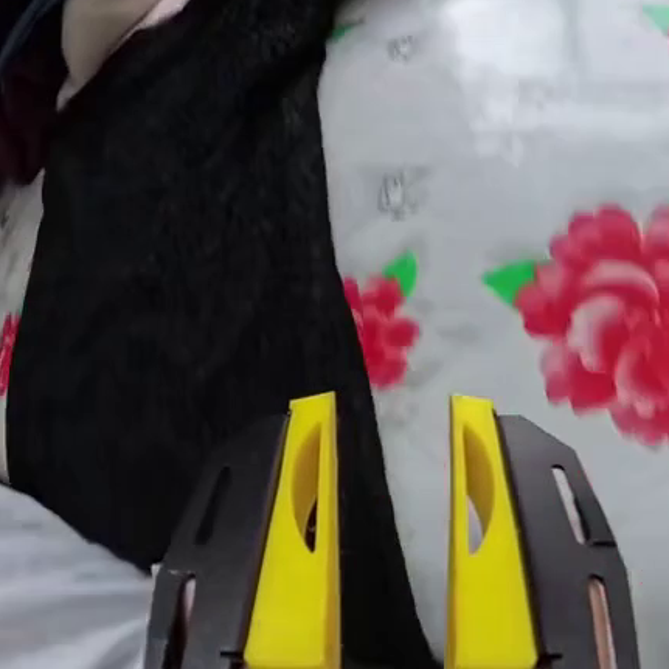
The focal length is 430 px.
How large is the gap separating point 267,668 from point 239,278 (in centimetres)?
30.3

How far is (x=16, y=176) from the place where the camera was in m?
0.73

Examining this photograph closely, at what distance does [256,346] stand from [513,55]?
28.9 cm

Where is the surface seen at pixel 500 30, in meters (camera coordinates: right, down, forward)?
(0.123, -0.245, 0.285)

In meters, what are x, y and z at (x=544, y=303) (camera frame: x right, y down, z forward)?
(0.117, -0.020, 0.226)

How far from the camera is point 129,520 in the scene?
0.34 metres

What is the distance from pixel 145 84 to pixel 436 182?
46.1 cm

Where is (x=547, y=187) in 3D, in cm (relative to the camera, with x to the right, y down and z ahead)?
(12.7, -9.4, 24.1)

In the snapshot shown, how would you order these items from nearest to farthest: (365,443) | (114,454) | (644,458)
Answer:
(644,458) < (365,443) < (114,454)

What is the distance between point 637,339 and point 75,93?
87.0cm

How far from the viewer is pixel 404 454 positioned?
9.57 inches

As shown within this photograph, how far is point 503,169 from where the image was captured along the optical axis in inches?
10.13

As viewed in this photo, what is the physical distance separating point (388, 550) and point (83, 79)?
83.3 cm

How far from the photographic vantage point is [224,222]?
1.175 ft

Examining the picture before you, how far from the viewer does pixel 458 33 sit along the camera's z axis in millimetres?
302

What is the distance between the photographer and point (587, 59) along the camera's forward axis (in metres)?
0.24

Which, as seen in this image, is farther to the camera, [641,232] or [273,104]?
[273,104]

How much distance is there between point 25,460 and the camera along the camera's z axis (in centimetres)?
45.6

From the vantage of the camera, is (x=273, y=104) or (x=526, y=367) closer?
(x=526, y=367)

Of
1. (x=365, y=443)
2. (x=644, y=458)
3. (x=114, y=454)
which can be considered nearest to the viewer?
(x=644, y=458)

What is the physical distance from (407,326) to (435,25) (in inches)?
10.51

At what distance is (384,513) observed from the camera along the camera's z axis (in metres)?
0.24
